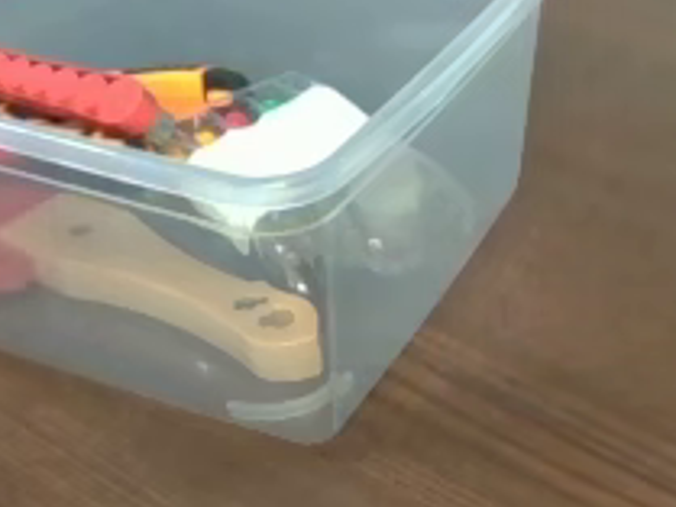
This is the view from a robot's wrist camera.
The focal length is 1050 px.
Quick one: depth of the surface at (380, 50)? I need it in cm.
Looking through the camera, the surface at (380, 50) is about 42.1 cm away.

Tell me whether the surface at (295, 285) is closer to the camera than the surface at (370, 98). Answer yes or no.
Yes

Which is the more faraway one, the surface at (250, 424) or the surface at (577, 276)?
Seen from the camera, of the surface at (250, 424) and the surface at (577, 276) the further one is the surface at (577, 276).

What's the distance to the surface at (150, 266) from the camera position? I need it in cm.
The depth at the surface at (150, 266) is 29.5 cm.

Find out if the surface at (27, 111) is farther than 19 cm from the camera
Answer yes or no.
Yes

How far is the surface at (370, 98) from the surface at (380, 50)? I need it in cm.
The distance from the surface at (370, 98) to the surface at (380, 50) is 2.2 cm.

